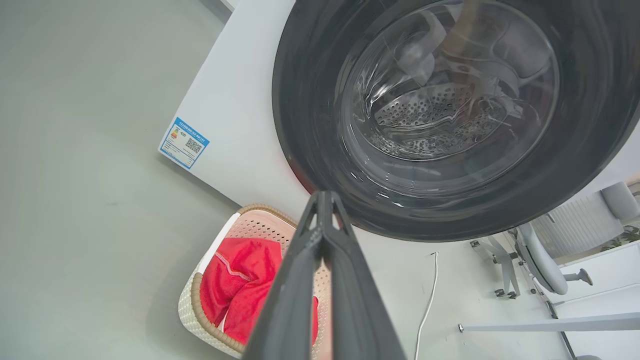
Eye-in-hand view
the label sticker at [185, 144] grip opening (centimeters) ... 6.9
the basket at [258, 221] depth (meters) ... 0.493
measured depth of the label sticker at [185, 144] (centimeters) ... 47.3
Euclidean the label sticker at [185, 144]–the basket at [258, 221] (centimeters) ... 20.9
